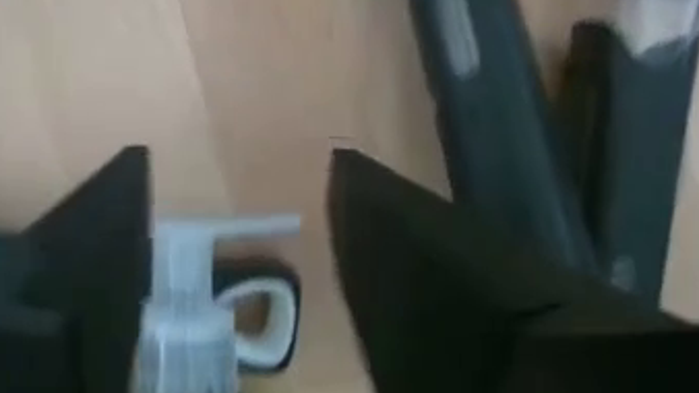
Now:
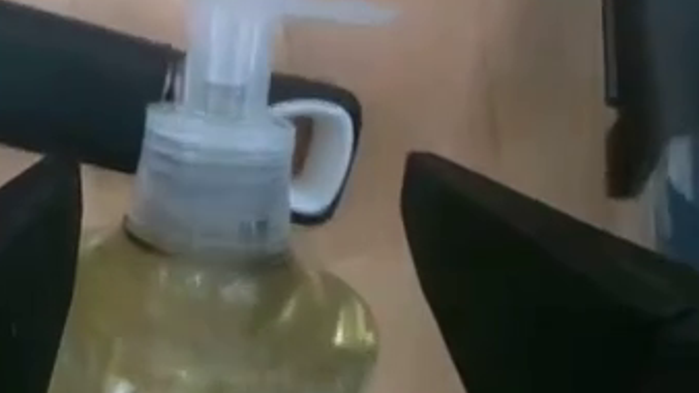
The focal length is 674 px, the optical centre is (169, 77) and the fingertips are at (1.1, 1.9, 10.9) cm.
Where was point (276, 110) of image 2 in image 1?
[226, 296]
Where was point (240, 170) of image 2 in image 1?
[199, 350]
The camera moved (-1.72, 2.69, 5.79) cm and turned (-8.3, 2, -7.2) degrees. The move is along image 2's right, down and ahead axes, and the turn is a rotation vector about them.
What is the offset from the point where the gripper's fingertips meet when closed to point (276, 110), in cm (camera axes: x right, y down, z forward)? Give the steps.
Same point in image 1: (226, 296)
Lens distortion: small
Corrected for the turn = (226, 296) rotated by (8.3, -2, 7.2) degrees = (180, 196)
Shift in x = 180 - 276 = -96 px
Pixels from centre = 180 - 169 = 11 px
Depth = (focal length × move right - pixels from centre × move ahead) / shift = (674 × (-1.72) - 11 × 5.79) / (-96) = (-1159.28 - 63.69) / (-96) = -1222.97 / (-96) = 12.7 cm
Right of the camera = (x - centre x) × depth / focal length = (276 - 169) × 12.7 / 674 = 2.0 cm
Down from the camera = (y - centre y) × depth / focal length = (110 - 77) × 12.7 / 674 = 0.6 cm
Offset = (right, down, depth) - fingertips = (2.0, 0.6, 12.7) - (1.1, 1.9, 10.9) = (0.9, -1.3, 1.8) cm
Would the fingertips close on that exact spot? no
